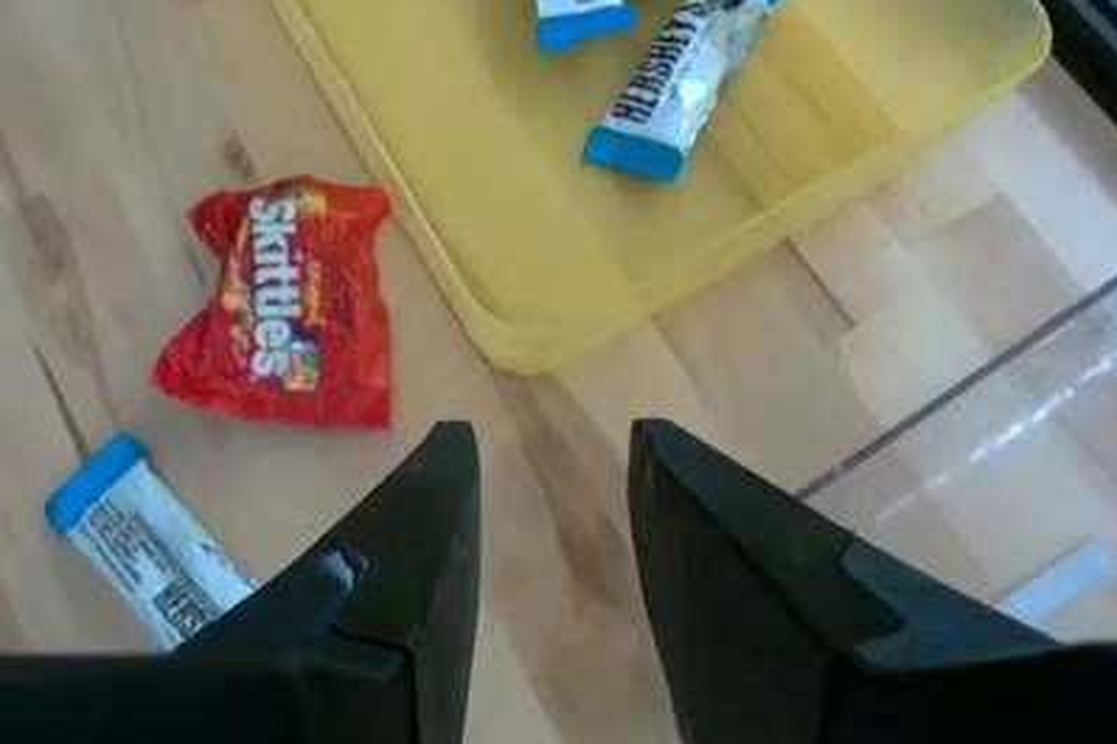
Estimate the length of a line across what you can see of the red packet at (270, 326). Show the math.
Actual size ≈ 7.5 cm
Edges: (270, 183), (270, 419)
Size in the image = 419 - 183 = 236 px
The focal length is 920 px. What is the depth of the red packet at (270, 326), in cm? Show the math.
Distance from the camera = focal length · actual size / size in the image = 920 · 7.5 / 236 = 29.2 cm
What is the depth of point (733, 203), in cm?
30.5
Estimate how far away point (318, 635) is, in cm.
5.9
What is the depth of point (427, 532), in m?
0.076
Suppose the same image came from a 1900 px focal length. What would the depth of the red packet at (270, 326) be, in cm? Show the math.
Distance from the camera = focal length · actual size / size in the image = 1900 · 7.5 / 236 = 60.4 cm
